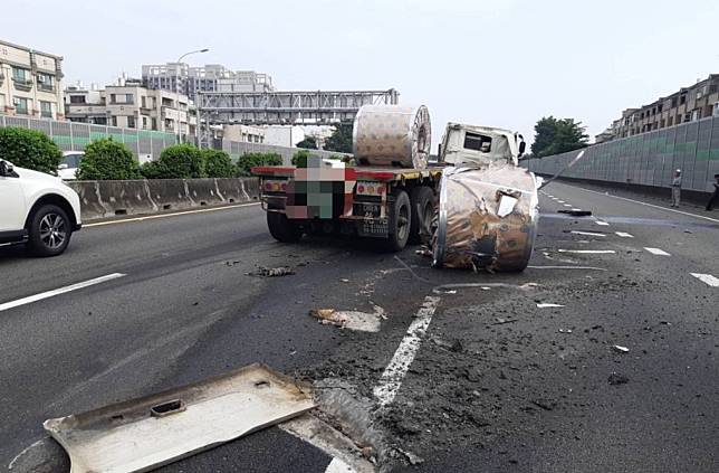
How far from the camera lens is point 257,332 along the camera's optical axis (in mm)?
5316

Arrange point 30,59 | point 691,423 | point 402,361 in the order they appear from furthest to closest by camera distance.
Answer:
point 30,59, point 402,361, point 691,423

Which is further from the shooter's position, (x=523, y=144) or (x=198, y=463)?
(x=523, y=144)

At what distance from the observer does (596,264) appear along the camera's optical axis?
30.6ft

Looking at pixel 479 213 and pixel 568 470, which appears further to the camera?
pixel 479 213

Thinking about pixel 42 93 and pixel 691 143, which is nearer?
pixel 691 143

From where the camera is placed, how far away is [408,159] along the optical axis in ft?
36.8

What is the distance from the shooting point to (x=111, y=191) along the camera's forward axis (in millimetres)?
14719

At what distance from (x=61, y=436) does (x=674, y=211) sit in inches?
890

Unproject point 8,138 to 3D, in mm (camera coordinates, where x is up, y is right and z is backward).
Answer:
(2327, -8318, -13766)

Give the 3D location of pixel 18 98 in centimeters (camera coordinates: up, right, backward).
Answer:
(1641, -4076, -6944)

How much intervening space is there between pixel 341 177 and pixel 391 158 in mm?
2499

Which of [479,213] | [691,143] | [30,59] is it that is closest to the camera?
[479,213]

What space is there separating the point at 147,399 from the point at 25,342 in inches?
70.6

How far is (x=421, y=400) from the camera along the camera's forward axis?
3.92m

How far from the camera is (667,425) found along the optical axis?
12.1 feet

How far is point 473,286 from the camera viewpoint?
743 centimetres

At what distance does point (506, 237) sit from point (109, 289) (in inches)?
202

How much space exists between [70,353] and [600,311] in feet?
17.2

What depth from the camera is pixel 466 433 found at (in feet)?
11.5

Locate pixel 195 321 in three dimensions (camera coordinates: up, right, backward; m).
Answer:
(-0.82, -1.59, -5.63)

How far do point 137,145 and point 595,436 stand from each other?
32.8 meters

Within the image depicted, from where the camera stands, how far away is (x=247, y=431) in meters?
3.45
